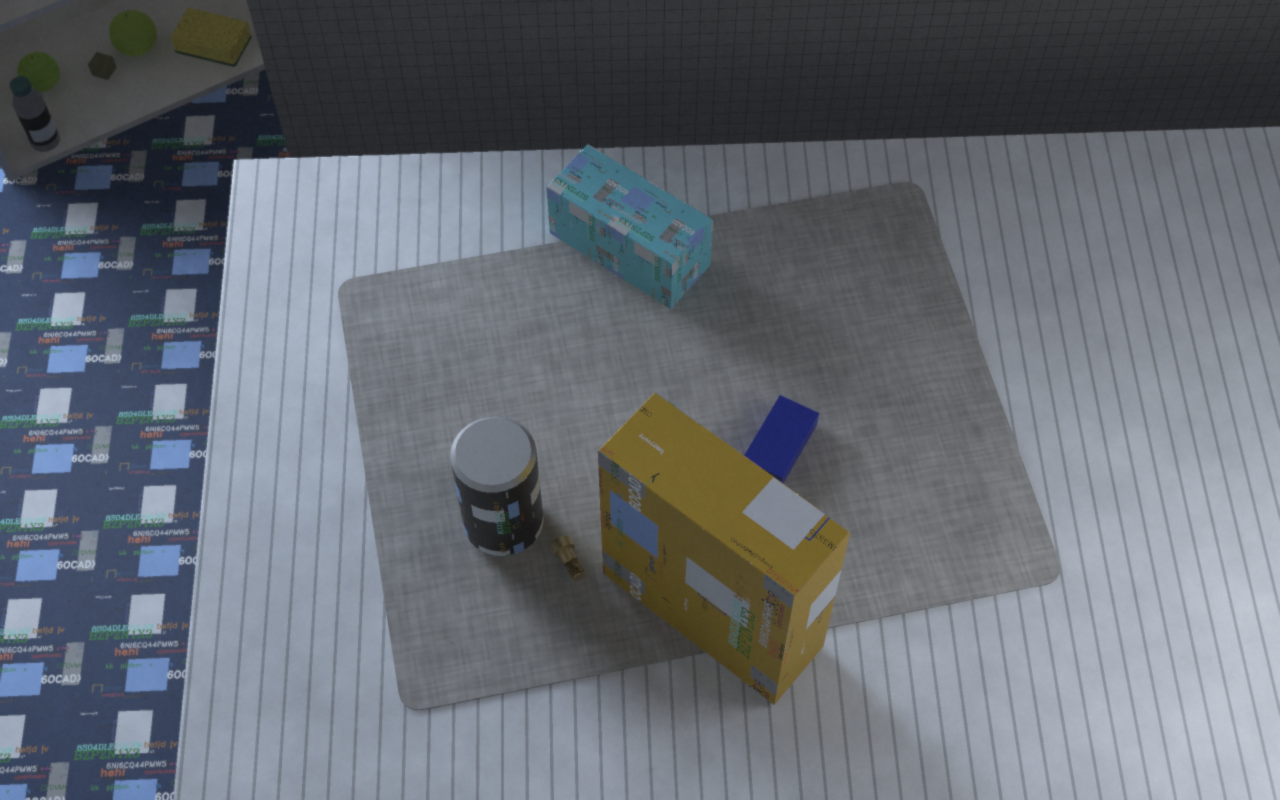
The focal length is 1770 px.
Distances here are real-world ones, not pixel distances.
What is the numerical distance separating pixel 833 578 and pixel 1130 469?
0.353 metres

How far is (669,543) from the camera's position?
128.7 cm

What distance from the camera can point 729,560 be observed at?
123.1 cm

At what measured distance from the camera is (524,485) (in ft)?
4.438

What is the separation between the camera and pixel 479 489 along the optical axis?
4.397 ft

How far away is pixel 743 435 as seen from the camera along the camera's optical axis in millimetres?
1499

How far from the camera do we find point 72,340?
2.620 metres

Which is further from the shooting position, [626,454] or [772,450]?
[772,450]

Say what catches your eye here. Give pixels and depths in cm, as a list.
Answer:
- can (498,485): 133.9 cm
- block (782,437): 147.6 cm

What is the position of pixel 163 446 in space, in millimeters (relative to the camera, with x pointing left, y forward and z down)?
(682, 2530, 67)

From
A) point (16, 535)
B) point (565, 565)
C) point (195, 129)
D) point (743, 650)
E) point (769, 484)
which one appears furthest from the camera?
point (195, 129)

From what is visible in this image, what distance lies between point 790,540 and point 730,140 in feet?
2.915

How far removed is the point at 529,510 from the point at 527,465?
0.193 feet

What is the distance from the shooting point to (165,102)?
283.2 centimetres

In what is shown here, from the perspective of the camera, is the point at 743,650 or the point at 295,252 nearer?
the point at 743,650

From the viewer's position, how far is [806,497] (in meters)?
1.470

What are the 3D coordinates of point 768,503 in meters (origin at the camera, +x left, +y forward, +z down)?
(-0.090, 1.234, 0.072)

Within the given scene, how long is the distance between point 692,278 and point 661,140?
484 millimetres
